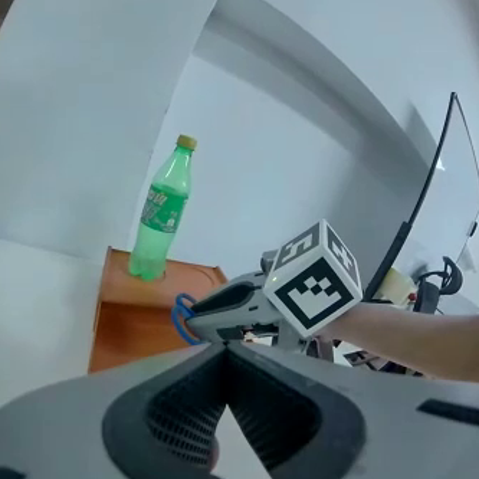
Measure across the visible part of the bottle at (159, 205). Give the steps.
Real size ≈ 5.9 cm
Edges: (144, 201), (181, 212)
Size in the image = √((181 − 144)² + (212 − 201)²) = 39 px
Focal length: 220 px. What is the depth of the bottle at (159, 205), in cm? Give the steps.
Depth = focal length × real size / size in the image = 220 × 5.9 / 39 = 33.3 cm
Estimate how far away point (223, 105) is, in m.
0.58
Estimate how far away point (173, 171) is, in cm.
30.5
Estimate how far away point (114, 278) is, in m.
0.32
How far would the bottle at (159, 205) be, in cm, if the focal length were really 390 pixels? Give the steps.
Depth = focal length × real size / size in the image = 390 × 5.9 / 39 = 59.0 cm
